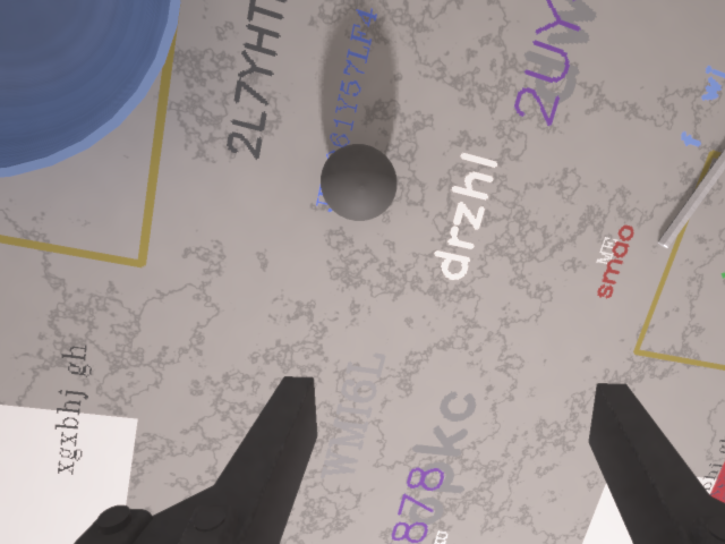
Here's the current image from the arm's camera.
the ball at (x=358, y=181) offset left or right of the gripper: left by 36 mm
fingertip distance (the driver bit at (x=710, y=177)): 213 mm
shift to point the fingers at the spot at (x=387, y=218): left by 28 mm, up by 21 mm
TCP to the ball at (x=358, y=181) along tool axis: 92 mm
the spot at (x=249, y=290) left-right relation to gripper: left
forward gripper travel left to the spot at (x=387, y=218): 126 mm
